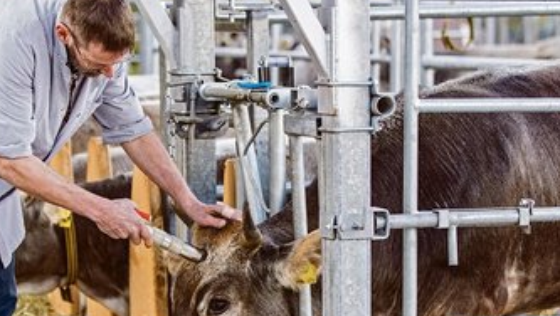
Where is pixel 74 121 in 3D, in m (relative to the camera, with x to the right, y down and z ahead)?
(-0.63, -0.11, 5.48)

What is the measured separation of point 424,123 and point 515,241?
0.46 m

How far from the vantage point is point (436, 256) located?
5.18 meters

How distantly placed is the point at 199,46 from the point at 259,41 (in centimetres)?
22

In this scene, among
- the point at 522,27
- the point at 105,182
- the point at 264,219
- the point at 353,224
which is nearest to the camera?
the point at 353,224

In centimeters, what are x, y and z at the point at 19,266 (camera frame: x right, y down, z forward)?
(-108, 45, 736)

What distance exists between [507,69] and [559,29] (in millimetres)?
14086

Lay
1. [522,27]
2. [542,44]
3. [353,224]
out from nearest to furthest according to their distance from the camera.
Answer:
[353,224], [542,44], [522,27]

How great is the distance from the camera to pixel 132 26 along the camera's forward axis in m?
4.99

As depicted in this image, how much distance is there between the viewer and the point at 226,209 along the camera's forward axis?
532 centimetres

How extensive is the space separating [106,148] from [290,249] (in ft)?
8.72

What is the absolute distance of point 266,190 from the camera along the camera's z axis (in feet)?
19.7

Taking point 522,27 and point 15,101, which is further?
point 522,27

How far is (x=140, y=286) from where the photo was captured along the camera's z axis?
668 centimetres

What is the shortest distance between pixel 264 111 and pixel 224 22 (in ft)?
1.13

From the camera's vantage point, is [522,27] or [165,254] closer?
[165,254]

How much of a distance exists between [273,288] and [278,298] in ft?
0.11

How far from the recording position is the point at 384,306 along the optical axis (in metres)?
5.16

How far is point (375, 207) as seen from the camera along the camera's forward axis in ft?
16.3

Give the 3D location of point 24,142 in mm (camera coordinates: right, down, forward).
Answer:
(-727, -45, 5044)

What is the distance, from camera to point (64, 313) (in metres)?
7.76

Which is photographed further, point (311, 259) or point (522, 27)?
point (522, 27)

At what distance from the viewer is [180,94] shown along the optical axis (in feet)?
19.5
